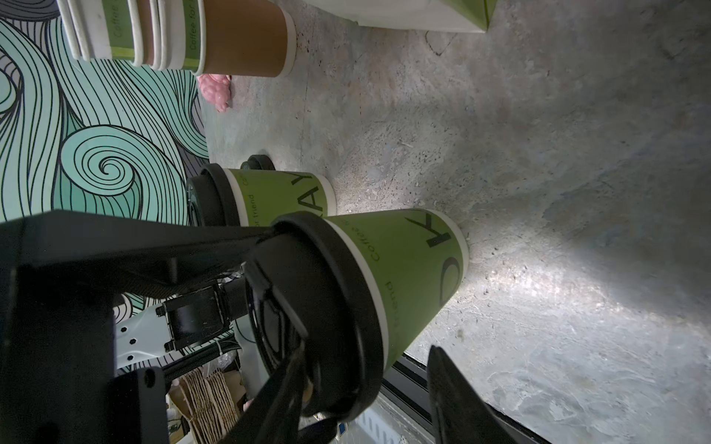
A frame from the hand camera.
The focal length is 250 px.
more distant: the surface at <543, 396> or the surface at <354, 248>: The surface at <543, 396>
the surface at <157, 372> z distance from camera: 120 mm
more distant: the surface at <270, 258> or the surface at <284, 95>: The surface at <284, 95>
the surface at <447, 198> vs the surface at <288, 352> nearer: The surface at <288, 352>
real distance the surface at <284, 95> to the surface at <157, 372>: 281 mm
